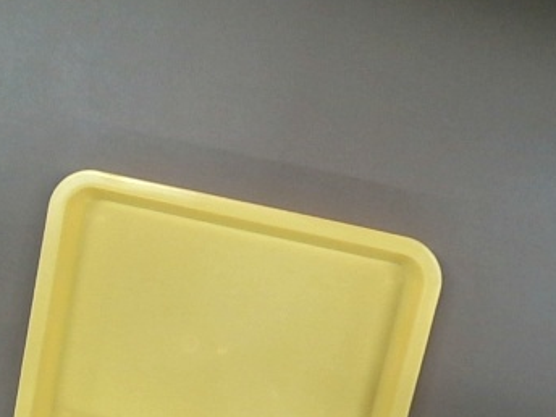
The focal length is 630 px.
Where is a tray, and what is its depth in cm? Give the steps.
Pixel: (225, 349)
Endpoints: (32, 310), (411, 394)
Size in pixels = √((411 - 32)² + (394 - 310)²) = 388 px
True size ≈ 33.0 cm
Depth = focal length · true size / size in pixels = 630 · 33.0 / 388 = 53.6 cm
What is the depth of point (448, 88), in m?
0.521
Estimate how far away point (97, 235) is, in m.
0.555
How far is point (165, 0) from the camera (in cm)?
52.7
